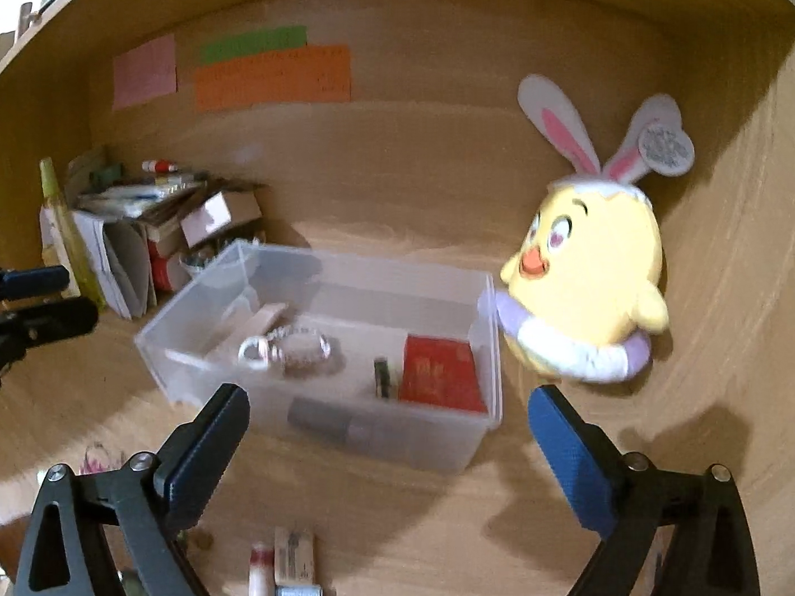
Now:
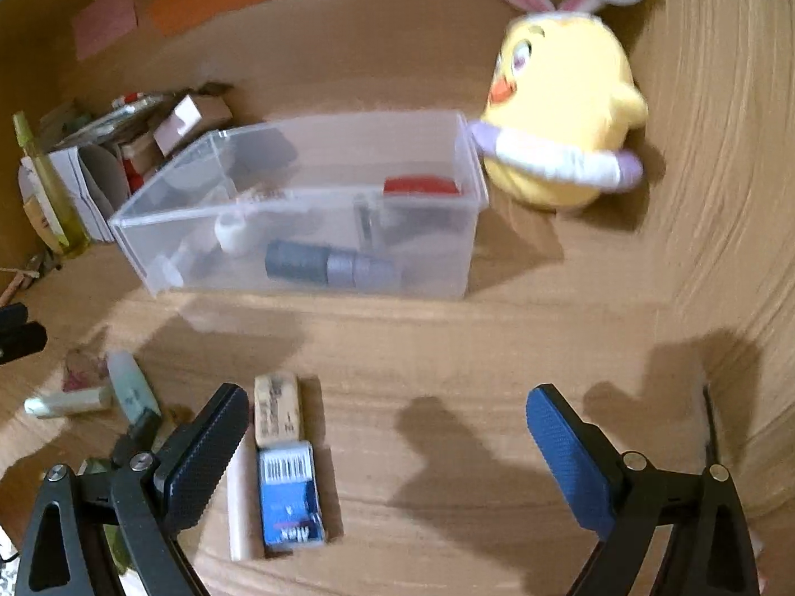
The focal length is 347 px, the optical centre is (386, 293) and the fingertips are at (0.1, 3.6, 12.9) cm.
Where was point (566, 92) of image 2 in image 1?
[596, 284]
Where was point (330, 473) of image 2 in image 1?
out of view
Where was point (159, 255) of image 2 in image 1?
[179, 372]
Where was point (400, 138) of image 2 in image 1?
[427, 288]
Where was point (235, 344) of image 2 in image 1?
[252, 481]
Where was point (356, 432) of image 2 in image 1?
[358, 580]
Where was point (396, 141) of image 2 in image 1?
[423, 291]
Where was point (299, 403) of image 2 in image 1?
[313, 555]
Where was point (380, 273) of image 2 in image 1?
[393, 443]
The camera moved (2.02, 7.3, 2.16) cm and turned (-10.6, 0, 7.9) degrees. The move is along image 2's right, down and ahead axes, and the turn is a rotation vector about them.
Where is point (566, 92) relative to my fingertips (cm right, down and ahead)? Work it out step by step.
In image 1: (596, 284)
Lens distortion: too large to triangulate
Depth ~ 18.6 cm
Right of the camera ~ 12.5 cm
Down from the camera ~ -14.0 cm
Offset = (right, down, depth) - fingertips = (12.5, -14.0, 18.6) - (0.1, 3.6, 12.9) = (12.4, -17.6, 5.7) cm
Between the fingers? no
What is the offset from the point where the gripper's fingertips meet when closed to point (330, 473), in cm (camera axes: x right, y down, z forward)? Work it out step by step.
In image 1: out of view, so can't triangulate
Depth ~ 14.6 cm
Right of the camera ~ -2.6 cm
Down from the camera ~ 8.5 cm
Offset = (right, down, depth) - fingertips = (-2.6, 8.5, 14.6) - (0.1, 3.6, 12.9) = (-2.7, 4.9, 1.7) cm
Between the fingers? no
